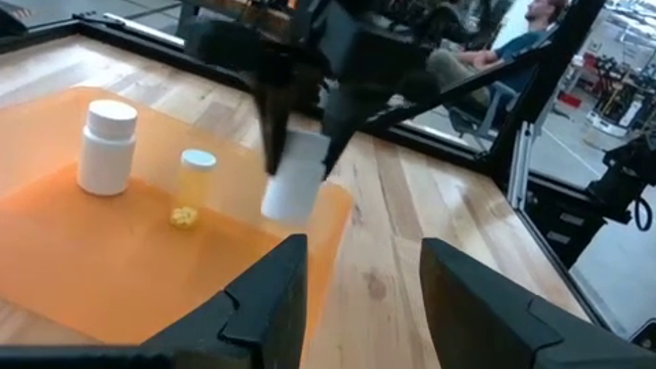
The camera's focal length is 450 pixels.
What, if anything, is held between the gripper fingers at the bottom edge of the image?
Nothing.
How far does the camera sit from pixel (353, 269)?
41.4 centimeters
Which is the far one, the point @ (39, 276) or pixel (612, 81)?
pixel (612, 81)
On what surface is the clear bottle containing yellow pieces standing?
The clear bottle is standing on an orange mat.
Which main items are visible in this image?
Bottles, an orange mat, a wooden table, robot grippers and a seated person.
